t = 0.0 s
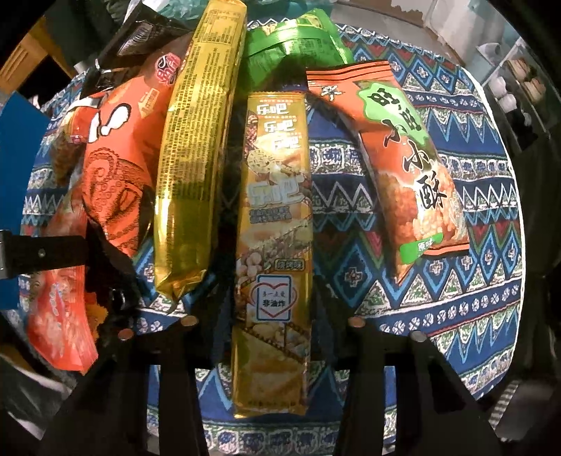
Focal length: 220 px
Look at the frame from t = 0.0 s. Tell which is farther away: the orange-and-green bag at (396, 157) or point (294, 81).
point (294, 81)
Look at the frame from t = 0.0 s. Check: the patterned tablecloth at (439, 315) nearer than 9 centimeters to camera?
Nope
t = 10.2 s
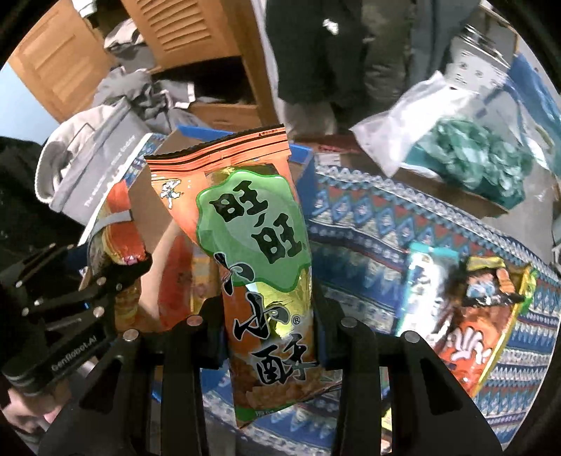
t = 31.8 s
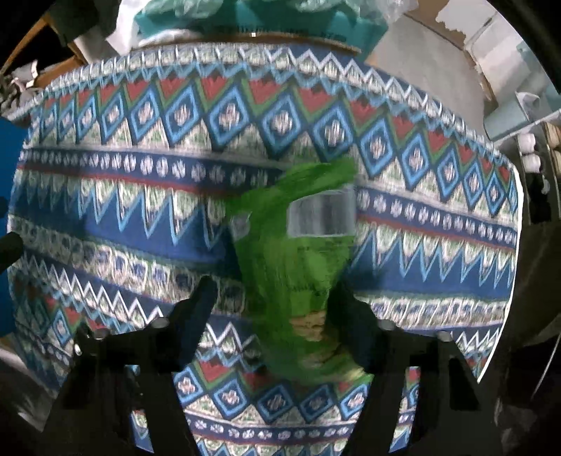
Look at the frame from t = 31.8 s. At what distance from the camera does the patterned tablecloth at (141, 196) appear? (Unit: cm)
Roughly 13.6 centimeters.
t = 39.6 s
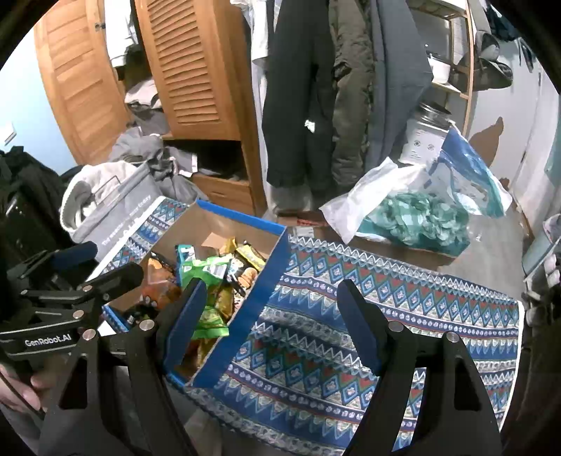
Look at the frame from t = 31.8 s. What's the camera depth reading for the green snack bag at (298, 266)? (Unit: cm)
Its depth is about 9.4 centimeters.
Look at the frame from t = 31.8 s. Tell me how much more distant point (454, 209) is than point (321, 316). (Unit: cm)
by 4.7 centimeters
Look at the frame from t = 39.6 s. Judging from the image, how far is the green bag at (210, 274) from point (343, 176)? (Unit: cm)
roughly 43.0 centimeters
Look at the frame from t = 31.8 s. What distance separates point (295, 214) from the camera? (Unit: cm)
9.9 centimeters from the camera.
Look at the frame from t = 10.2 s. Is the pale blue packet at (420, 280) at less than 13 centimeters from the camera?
Nope
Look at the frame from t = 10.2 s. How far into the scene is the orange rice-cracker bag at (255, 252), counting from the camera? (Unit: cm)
Maybe 8.3 centimeters.
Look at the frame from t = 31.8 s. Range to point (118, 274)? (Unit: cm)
13.4 centimeters from the camera.
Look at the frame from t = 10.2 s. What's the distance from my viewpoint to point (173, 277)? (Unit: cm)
I'd estimate 24.8 centimeters.
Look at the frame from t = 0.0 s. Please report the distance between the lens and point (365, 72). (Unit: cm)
It's roughly 12.4 centimeters from the lens.
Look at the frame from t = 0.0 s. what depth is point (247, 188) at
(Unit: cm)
Roughly 11.8 centimeters.
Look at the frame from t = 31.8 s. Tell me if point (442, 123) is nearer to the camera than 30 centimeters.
Yep
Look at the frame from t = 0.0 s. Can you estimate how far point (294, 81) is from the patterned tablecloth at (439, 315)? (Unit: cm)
It's about 23.1 centimeters.
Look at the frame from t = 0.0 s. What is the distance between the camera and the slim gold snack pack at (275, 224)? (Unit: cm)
Somewhere near 11.2 centimeters.
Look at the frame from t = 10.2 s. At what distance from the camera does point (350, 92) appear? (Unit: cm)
That's 38.9 centimeters.
